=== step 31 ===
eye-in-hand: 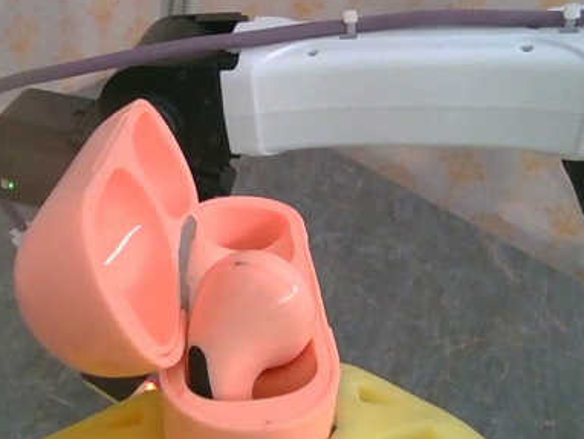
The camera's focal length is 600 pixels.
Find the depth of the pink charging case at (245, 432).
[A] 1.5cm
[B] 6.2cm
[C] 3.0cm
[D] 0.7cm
B

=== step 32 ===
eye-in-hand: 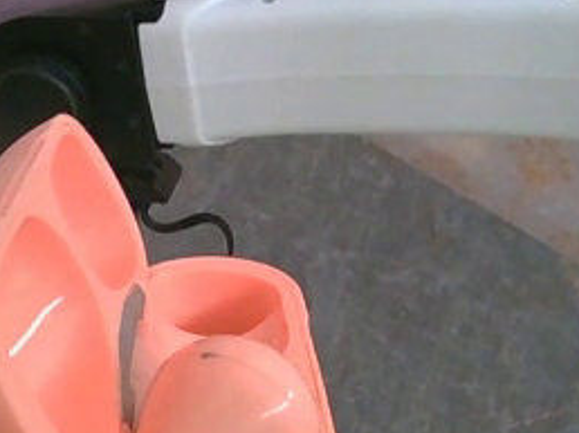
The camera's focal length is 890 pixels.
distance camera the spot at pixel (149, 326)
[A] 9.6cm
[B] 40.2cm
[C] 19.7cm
A

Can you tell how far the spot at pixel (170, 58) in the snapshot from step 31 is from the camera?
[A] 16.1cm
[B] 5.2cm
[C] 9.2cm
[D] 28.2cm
D

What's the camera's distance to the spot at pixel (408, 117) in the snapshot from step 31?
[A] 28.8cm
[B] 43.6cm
A

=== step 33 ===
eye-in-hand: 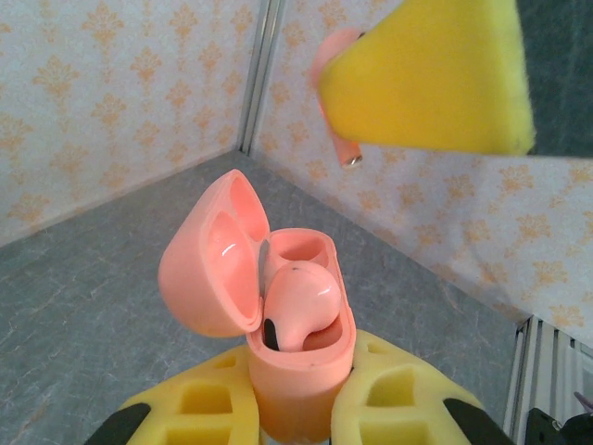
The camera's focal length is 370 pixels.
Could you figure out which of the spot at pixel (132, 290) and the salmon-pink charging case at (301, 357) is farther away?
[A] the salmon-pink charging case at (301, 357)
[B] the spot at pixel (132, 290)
B

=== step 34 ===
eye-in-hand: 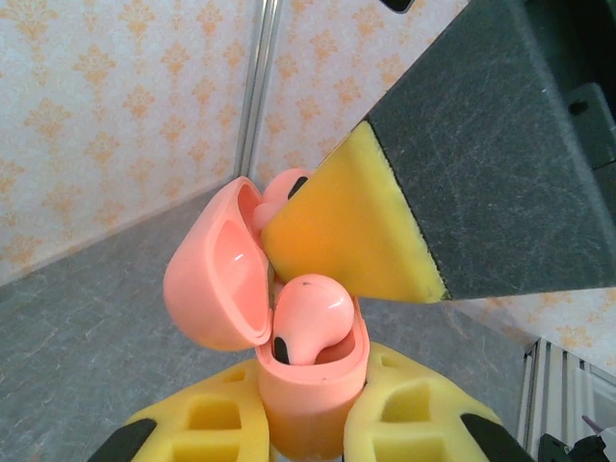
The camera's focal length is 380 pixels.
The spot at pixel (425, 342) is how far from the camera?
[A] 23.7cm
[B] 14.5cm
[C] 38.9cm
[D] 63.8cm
D

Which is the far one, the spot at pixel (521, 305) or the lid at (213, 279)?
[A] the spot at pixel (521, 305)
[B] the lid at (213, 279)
A

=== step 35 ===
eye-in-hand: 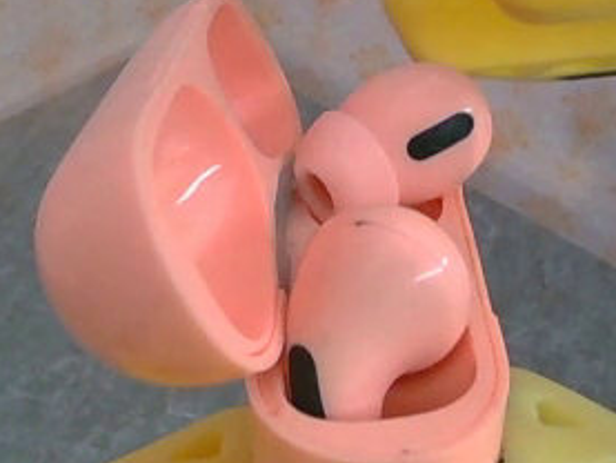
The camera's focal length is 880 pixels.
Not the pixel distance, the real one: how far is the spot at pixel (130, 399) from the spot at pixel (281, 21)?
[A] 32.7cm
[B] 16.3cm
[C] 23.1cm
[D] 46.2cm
D

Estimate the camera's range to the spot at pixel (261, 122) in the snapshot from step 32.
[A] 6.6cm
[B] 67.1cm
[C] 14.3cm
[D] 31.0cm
D

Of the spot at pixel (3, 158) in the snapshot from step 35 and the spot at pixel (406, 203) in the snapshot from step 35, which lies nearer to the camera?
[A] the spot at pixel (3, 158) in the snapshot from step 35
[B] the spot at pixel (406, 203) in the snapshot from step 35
B

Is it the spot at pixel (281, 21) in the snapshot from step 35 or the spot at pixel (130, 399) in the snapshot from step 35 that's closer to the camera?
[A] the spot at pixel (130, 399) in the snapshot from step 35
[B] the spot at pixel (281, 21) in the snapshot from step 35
A

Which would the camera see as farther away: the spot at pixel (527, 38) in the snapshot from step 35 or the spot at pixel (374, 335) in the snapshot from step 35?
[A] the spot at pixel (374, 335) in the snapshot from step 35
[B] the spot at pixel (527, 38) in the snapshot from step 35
B

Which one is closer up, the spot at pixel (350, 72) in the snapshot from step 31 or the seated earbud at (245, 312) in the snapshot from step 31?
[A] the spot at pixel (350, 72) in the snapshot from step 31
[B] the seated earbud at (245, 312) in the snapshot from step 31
B

